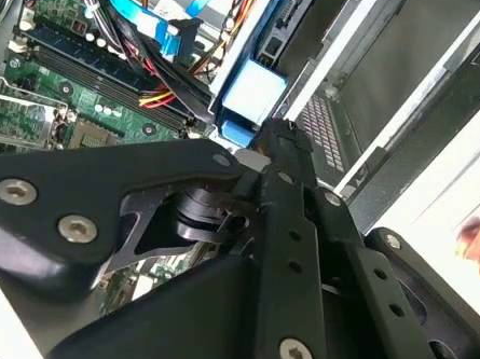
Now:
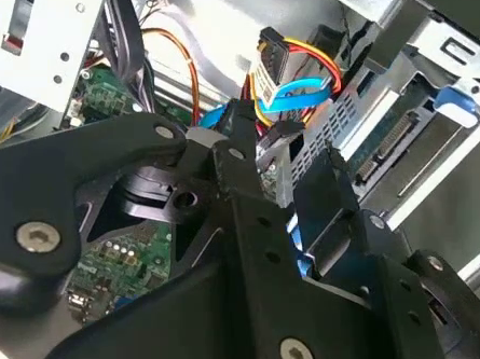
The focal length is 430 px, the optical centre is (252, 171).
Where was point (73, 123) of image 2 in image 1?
[24, 28]
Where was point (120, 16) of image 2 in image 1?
out of view
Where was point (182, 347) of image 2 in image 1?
on the gripper
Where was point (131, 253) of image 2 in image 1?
hidden
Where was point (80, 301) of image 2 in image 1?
hidden
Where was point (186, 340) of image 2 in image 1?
on the gripper
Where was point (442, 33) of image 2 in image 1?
out of view
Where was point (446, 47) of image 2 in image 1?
out of view
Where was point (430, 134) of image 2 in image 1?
out of view
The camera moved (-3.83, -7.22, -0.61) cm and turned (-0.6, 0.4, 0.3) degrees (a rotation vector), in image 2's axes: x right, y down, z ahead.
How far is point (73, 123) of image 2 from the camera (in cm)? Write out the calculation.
Same point in image 1: (24, 28)
Lens distortion: small
With the camera's turn undone = (24, 28) rotated by (0.6, -0.4, -0.3) degrees = (19, 24)
Disparity in y = 24 − 123 = -99 px
Pixels from centre = 24 − 171 = -147 px
Depth = (focal length × move down − pixels from centre × move ahead) ÷ disparity = (430 × (-7.22) − (-147) × (-0.61)) ÷ (-99) = (-3104.6 − 89.67) ÷ (-99) = -3194.27 ÷ (-99) = 32.3 cm
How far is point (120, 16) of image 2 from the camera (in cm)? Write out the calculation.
Same point in image 1: out of view, so can't triangulate
Depth ≈ 18.2 cm
